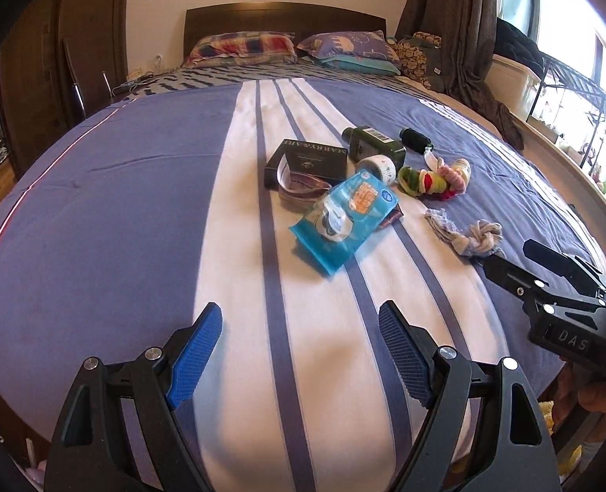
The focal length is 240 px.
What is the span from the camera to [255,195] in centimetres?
20.2

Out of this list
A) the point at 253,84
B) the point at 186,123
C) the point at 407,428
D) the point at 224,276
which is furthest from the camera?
the point at 253,84

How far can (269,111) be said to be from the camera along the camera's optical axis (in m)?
0.385

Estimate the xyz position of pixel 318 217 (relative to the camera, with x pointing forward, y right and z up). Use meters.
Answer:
(0.152, 0.010, 0.018)

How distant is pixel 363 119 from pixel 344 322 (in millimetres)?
375

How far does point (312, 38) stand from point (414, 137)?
1.428m

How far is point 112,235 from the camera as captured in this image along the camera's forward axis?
0.520 feet

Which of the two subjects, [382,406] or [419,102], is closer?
[382,406]

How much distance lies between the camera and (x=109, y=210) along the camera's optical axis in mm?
179

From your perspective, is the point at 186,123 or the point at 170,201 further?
the point at 186,123

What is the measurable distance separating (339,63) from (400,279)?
1.430 m

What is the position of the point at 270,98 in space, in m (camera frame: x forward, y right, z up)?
(0.456, -0.072, 0.326)

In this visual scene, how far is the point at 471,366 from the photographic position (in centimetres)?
6.3

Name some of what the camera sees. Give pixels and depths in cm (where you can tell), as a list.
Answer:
- knotted pale blue rag (464,234)
- blue wipes packet (343,221): 15.6 cm
- black box (313,162): 20.9 cm

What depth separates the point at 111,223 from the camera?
167mm

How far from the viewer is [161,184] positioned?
0.207m

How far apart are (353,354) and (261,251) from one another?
8.8 cm

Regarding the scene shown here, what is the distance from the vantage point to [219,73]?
0.852m
